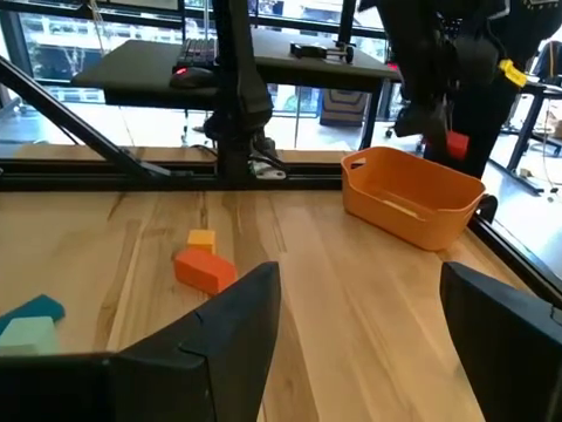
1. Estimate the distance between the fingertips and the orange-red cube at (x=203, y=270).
approx 33.2 centimetres
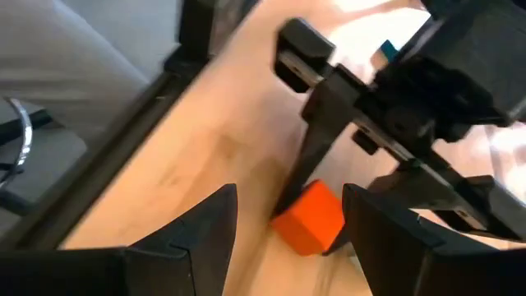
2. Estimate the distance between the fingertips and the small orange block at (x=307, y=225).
approx 4.6 centimetres
